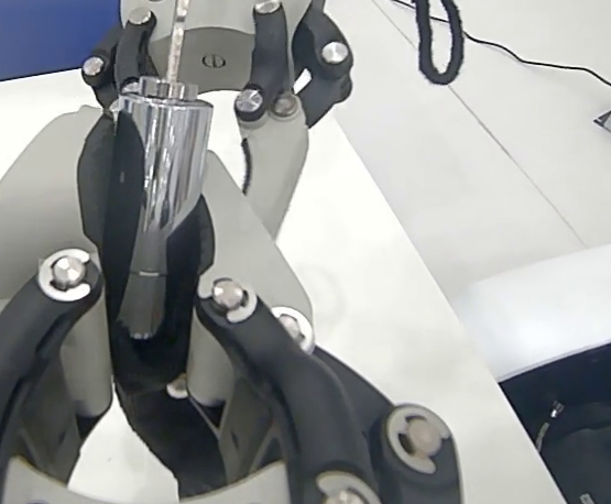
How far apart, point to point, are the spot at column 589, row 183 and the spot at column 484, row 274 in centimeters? 42.1 centimeters.
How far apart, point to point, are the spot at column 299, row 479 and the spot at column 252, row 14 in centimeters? 14.3 centimeters.
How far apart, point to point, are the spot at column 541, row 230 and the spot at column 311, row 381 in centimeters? 137.4 centimeters.
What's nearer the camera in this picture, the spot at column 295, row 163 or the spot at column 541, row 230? The spot at column 295, row 163.
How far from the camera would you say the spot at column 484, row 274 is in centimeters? 126.2 centimeters.
